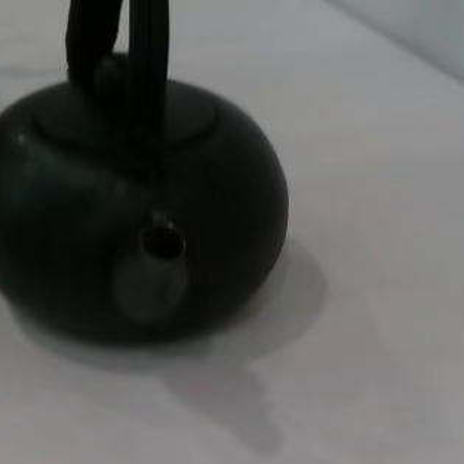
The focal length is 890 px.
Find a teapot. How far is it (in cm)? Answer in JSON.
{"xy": [122, 220], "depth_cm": 30.5}
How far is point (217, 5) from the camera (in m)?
0.715
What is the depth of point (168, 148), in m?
0.314
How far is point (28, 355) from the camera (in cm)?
35.0
